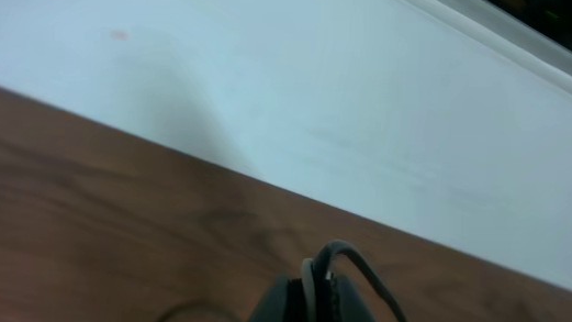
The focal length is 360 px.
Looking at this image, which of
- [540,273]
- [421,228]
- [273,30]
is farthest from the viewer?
[540,273]

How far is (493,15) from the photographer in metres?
0.380

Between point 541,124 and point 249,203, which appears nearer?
point 541,124

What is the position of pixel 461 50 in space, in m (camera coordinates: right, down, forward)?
(0.194, -0.123, 0.382)

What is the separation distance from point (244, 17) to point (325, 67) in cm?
10.8

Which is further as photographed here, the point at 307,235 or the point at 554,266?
the point at 554,266

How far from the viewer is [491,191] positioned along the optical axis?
1.764ft

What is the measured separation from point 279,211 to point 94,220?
256 mm

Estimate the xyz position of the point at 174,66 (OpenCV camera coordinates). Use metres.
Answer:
(-0.140, -0.119, 0.463)

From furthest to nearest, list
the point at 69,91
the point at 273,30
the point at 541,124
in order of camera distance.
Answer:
the point at 69,91
the point at 541,124
the point at 273,30

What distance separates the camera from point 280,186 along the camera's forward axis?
23.82 inches

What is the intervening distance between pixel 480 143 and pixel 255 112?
12.32 inches

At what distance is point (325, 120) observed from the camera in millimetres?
487

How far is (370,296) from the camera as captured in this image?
1.786 ft

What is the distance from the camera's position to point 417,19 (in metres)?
0.367

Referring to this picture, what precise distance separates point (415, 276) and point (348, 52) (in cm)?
40.8

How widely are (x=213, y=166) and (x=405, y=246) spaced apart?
1.205 ft

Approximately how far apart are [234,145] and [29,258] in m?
0.282

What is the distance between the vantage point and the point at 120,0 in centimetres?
41.0

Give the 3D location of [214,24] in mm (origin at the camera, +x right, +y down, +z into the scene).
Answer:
(-80, -153, 412)

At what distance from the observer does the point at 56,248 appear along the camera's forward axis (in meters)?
0.431

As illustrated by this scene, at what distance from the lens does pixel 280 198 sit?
1.948 feet

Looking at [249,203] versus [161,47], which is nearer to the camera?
[161,47]
